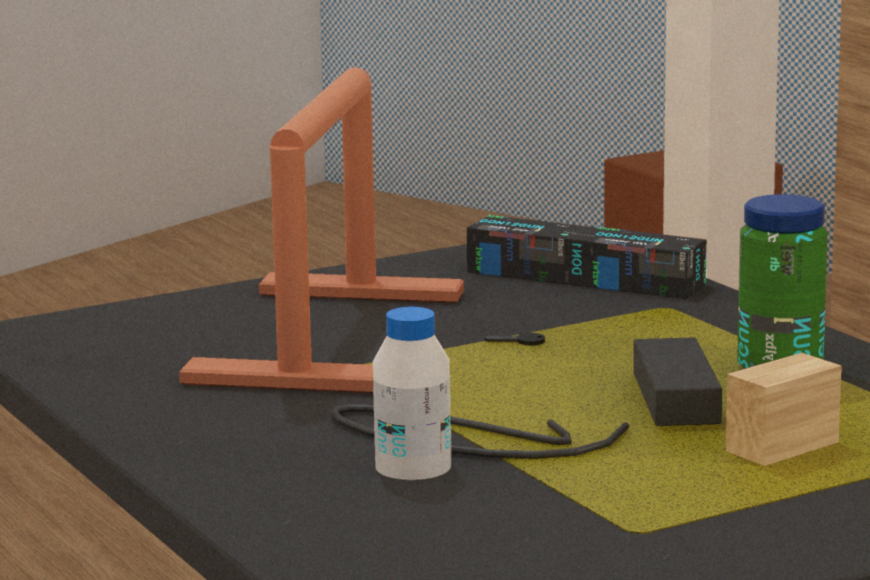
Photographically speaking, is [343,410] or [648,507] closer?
[648,507]

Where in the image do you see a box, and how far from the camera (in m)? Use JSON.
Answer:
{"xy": [587, 256], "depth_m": 1.840}

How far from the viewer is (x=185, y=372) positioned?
1622 millimetres

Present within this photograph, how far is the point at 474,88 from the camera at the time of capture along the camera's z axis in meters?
5.679

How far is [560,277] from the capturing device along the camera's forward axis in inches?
73.07

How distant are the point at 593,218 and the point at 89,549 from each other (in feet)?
7.039

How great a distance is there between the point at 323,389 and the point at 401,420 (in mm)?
181

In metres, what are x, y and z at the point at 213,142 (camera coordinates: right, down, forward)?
(-0.549, -0.365, 5.714)

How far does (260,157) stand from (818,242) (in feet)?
14.226

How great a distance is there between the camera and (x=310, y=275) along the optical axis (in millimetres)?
1845

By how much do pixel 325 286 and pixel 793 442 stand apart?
0.484 metres

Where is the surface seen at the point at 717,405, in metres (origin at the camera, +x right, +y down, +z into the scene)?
(0.187, 0.076, 1.526)

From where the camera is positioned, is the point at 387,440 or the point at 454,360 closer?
the point at 387,440

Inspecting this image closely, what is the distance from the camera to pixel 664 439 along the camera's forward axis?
150.4 cm

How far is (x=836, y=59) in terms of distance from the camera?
16.475ft

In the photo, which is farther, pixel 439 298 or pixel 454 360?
pixel 439 298

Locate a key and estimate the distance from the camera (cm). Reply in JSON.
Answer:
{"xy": [519, 339], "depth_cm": 170.4}

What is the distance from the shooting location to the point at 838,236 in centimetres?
218.8

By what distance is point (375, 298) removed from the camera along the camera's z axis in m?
1.817
